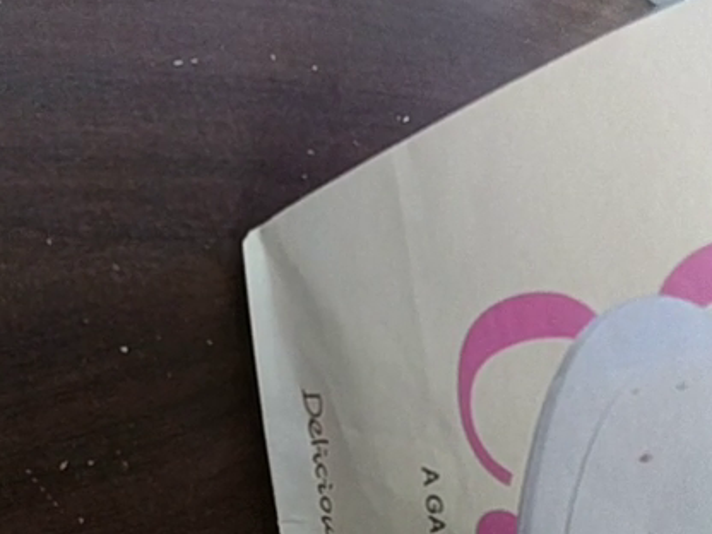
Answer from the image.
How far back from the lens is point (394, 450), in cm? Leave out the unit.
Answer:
10.6
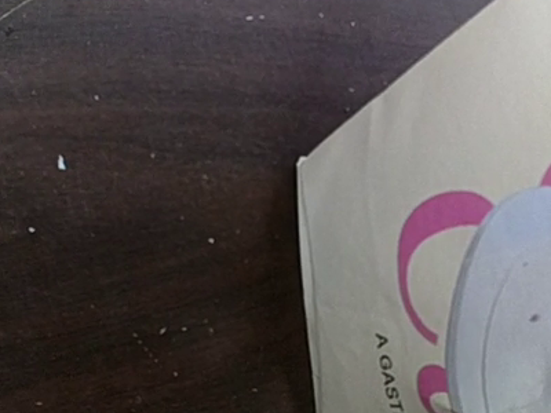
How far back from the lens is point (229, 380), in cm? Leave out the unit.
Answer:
13.4
